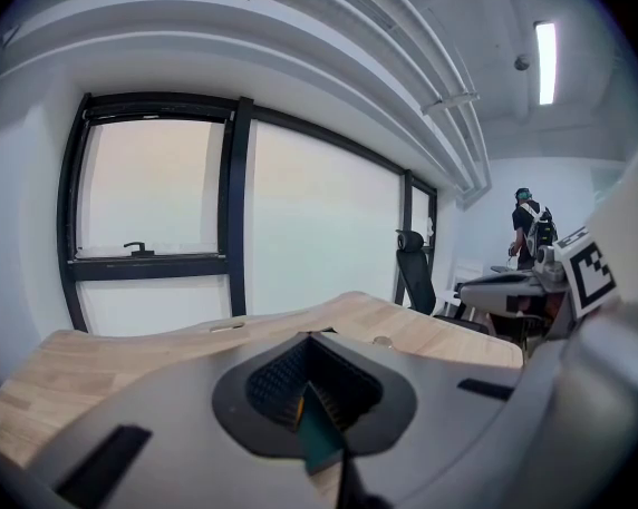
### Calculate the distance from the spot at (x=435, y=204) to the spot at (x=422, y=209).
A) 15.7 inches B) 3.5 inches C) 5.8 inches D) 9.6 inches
A)

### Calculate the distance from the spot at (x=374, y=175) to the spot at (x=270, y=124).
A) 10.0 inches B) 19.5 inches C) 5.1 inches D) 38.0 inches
D)

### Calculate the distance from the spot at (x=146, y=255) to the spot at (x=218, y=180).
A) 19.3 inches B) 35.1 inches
A)

